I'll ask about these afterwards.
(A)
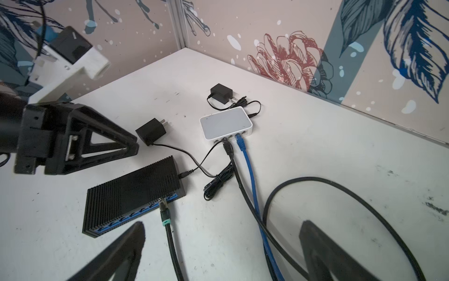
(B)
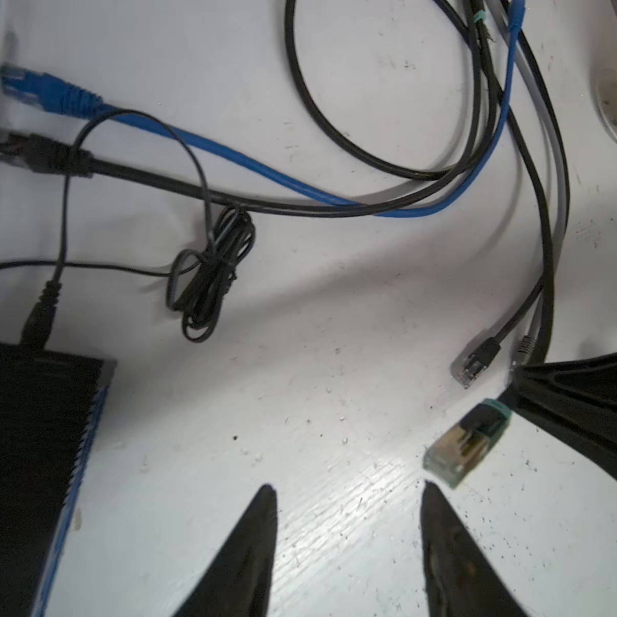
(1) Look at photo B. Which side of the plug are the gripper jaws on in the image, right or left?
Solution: Left.
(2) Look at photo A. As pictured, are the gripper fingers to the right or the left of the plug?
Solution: Right.
